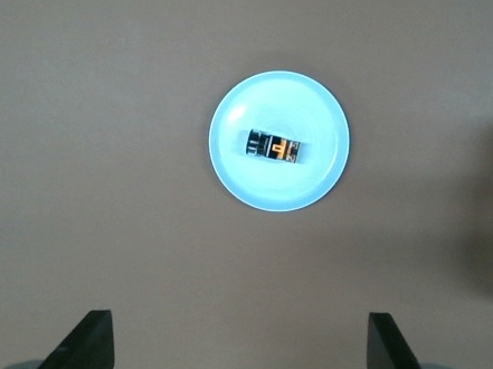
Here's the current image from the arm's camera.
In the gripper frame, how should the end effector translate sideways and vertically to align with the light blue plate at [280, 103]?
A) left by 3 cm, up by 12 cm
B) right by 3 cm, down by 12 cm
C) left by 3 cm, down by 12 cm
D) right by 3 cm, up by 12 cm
D)
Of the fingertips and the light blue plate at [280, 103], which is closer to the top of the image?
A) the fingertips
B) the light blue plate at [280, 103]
B)
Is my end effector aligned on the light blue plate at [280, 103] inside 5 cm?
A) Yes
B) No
B)
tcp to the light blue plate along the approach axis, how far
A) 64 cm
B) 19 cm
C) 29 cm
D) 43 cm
D)
